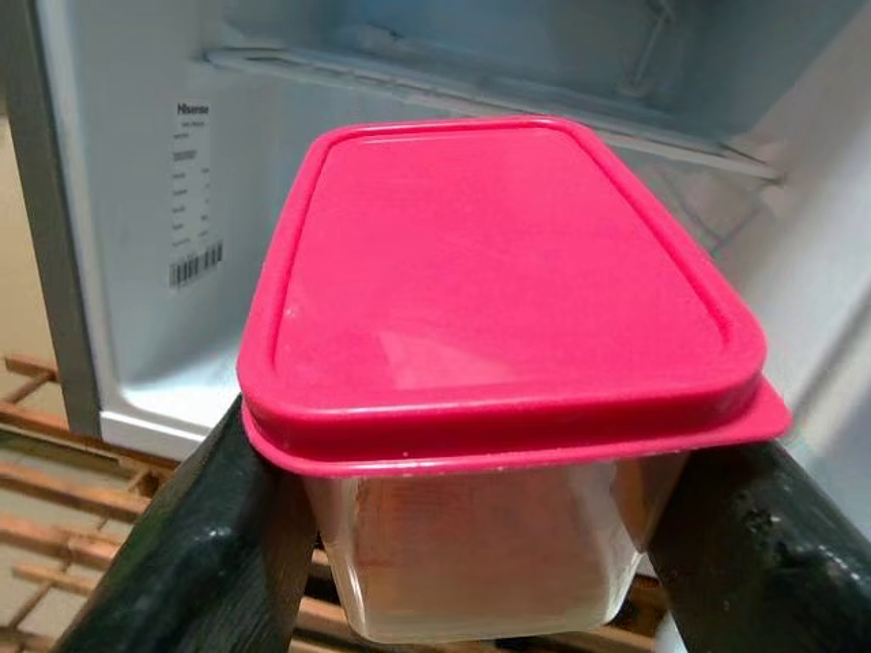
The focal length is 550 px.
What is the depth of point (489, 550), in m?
0.079
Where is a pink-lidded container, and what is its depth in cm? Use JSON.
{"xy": [494, 346], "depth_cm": 6.5}
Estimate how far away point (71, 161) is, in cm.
26.1
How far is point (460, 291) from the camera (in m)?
0.074
